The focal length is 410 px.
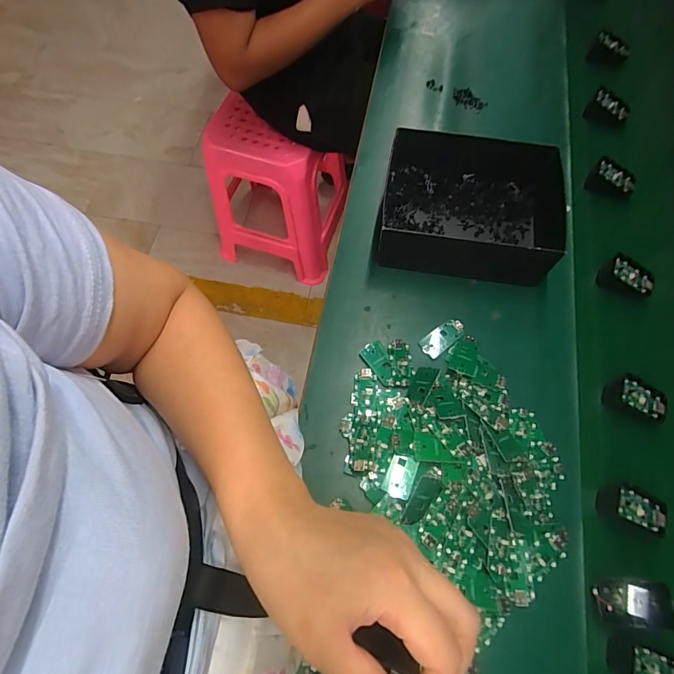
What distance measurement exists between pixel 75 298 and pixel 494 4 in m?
1.10

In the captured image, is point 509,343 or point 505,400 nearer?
point 505,400

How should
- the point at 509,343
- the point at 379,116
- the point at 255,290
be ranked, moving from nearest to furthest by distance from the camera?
the point at 509,343, the point at 379,116, the point at 255,290

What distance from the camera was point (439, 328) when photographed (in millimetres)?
568

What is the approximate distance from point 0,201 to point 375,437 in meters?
0.41

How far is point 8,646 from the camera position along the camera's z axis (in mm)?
120

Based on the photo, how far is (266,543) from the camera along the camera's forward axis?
0.20 meters

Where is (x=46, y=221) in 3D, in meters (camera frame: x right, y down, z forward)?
(-0.134, -0.053, 0.191)

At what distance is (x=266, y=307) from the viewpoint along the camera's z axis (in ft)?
4.70

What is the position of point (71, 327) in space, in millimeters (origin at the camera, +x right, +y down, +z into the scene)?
(-124, -5, 193)

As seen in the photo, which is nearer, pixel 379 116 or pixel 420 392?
pixel 420 392

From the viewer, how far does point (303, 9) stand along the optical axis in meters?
0.76

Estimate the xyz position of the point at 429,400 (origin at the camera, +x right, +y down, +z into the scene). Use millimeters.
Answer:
(113, 78, 507)

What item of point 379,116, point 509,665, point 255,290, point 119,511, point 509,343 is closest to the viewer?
point 119,511

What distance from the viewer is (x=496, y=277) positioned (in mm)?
597

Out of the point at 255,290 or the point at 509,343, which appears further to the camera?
the point at 255,290

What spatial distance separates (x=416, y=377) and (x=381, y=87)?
0.58 m

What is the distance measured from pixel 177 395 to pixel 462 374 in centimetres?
37.5

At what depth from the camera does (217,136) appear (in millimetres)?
1071

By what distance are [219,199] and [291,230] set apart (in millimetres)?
223

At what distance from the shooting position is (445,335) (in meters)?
0.57

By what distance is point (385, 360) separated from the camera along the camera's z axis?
54.8 cm

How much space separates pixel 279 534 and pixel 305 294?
1264 millimetres
